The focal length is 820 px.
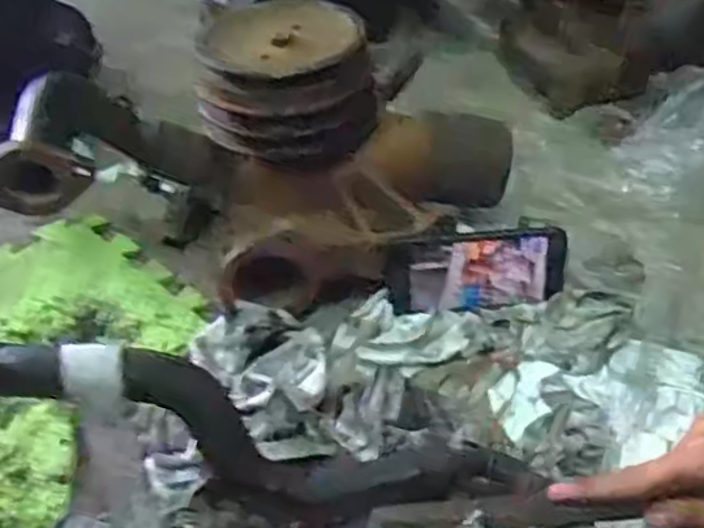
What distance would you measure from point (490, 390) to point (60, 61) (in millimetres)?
611

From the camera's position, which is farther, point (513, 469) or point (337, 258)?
point (337, 258)

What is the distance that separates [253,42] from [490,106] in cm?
36.4

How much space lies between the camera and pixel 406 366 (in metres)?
0.696

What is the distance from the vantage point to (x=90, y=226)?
86.5 cm

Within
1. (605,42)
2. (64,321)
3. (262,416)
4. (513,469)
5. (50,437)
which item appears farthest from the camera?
(605,42)

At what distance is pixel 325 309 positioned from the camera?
75.8 centimetres

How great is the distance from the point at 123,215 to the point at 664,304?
0.554m

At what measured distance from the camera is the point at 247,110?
69.2 centimetres

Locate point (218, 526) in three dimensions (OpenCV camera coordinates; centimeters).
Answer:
(-9.5, 18.9, 58.4)

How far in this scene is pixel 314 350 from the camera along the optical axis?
27.11 inches

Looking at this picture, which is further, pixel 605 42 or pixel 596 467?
pixel 605 42

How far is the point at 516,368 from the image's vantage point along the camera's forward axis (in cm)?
68.4

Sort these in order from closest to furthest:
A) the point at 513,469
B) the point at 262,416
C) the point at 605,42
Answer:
the point at 513,469
the point at 262,416
the point at 605,42

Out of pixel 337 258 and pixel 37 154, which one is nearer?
pixel 37 154

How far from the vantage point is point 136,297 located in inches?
30.96

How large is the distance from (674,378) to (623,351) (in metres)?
0.046

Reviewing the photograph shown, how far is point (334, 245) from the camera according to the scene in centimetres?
72.0

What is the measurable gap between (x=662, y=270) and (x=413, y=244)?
0.233 m

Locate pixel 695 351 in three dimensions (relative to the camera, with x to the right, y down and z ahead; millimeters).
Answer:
(296, 76, 686)

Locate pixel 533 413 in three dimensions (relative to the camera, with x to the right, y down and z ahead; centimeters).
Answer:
(14.8, 12.3, 65.3)

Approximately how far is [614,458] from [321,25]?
1.465 ft

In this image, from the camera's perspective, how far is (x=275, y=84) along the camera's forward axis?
691 mm
